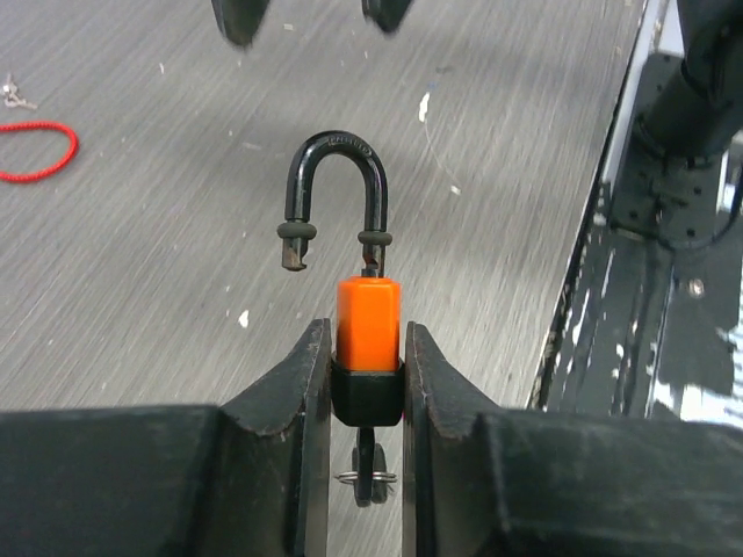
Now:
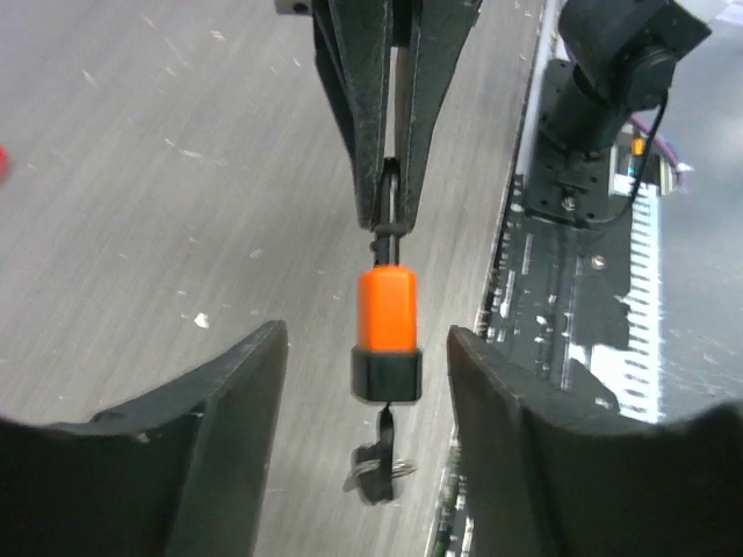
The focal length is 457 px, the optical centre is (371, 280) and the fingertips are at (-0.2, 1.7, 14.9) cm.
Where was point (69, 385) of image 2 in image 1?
[112, 374]
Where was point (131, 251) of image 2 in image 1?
[185, 243]
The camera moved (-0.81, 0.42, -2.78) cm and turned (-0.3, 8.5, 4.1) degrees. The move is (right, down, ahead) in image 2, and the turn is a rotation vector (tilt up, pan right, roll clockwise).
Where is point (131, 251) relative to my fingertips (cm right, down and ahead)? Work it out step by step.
Same point in image 1: (185, 243)
Lens distortion: small
Without the rotation = (185, 243) rotated by (0.3, -8.5, -4.1) degrees = (98, 255)
Shift in x = 98 - 131 = -33 px
Pixels from centre = 98 - 371 = -273 px
Depth = (focal length · move right - pixels from centre · move ahead) / shift = (457 · (-0.81) - (-273) · (-2.78)) / (-33) = (-370.17 - 758.94) / (-33) = -1129.11 / (-33) = 34.2 cm
Right of the camera = (x - centre x) · depth / focal length = (131 - 371) · 34.2 / 457 = -18.0 cm
Down from the camera = (y - centre y) · depth / focal length = (251 - 280) · 34.2 / 457 = -2.2 cm
From the fingertips = (right, down, depth) - fingertips = (-18.0, -2.2, 34.2) - (-0.2, 1.7, 14.9) = (-17.8, -3.9, 19.3) cm
Between the fingers? no
